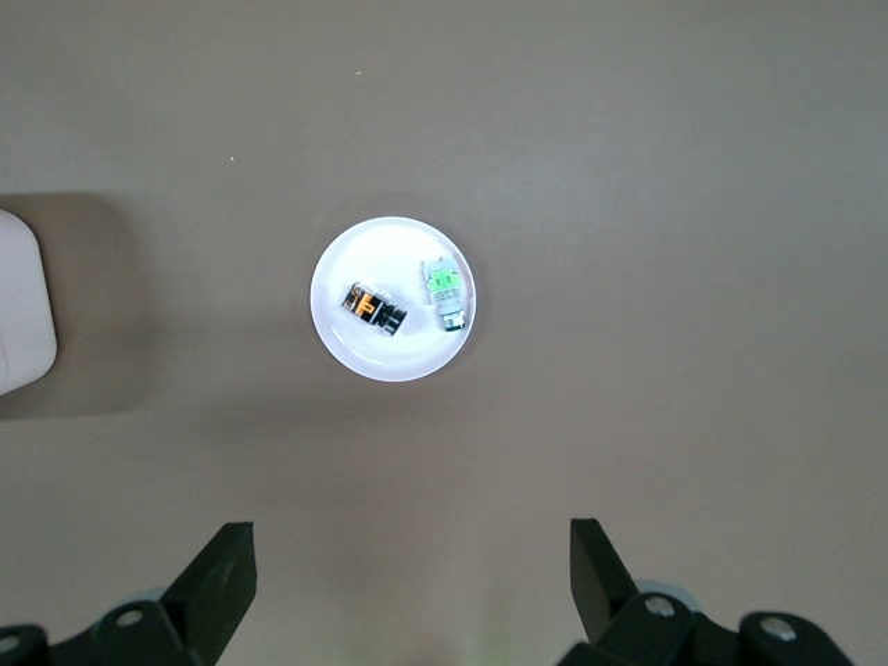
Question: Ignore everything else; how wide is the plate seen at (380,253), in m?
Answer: 0.183 m

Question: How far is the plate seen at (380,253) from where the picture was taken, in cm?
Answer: 60.3 cm

